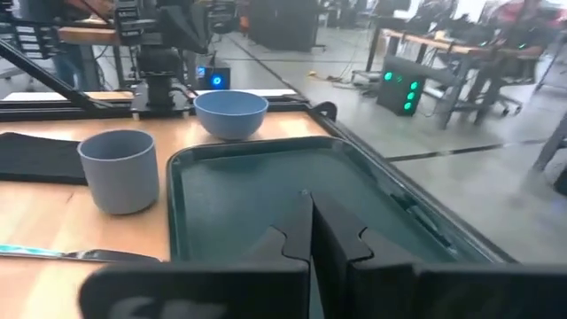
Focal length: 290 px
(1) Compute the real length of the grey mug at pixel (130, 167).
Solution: It's 11.4 cm long.
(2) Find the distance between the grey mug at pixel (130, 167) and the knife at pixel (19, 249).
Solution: Around 13.7 cm.
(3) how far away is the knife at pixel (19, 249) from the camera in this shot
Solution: Depth: 30.4 cm.
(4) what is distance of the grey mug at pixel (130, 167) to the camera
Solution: The camera is 34.0 cm from the grey mug at pixel (130, 167).
